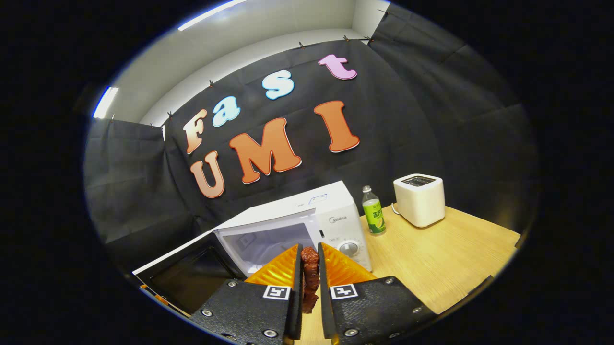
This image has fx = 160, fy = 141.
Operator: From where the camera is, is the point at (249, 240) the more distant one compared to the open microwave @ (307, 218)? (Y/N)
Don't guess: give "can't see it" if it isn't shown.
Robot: Y
